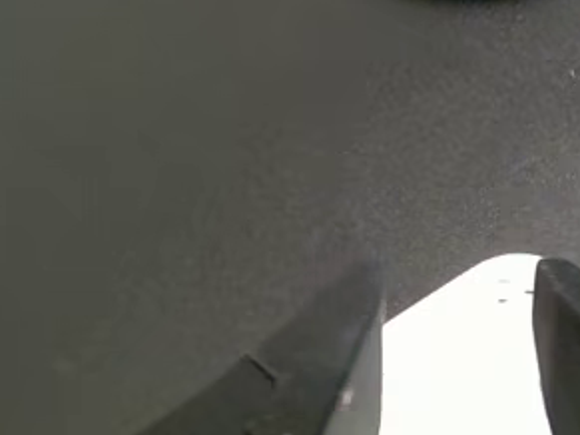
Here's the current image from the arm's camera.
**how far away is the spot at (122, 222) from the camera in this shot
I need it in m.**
0.395 m

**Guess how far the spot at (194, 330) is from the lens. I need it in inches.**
14.4 in

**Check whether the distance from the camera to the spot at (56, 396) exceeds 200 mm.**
yes

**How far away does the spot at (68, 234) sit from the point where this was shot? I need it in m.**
0.398 m

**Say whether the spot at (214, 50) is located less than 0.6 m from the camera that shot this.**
yes

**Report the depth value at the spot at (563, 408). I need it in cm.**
9.0 cm

